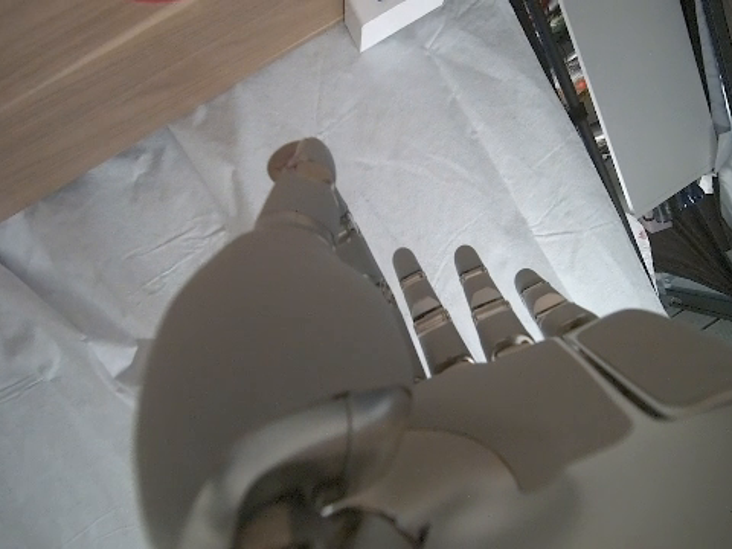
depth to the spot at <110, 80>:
15.2 inches
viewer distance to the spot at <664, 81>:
49.4 inches
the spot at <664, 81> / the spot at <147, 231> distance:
70.8 inches
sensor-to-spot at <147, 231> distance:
21.8 inches
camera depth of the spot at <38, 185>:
19.4 inches
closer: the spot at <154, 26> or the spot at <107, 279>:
the spot at <154, 26>
